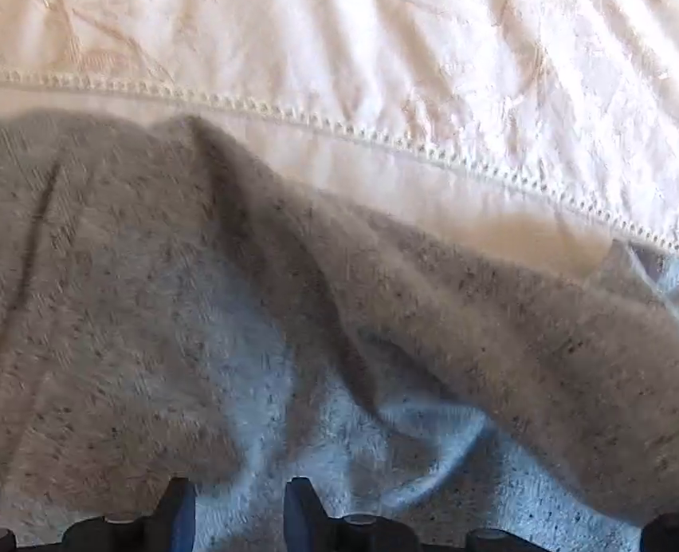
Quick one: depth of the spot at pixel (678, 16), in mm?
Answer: 327 mm
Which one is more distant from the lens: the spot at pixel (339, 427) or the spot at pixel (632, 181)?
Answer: the spot at pixel (632, 181)
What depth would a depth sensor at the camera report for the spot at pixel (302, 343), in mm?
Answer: 164 mm
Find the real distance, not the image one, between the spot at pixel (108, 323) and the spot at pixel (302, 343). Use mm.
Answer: 54 mm
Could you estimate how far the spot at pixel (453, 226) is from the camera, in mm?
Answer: 225 mm
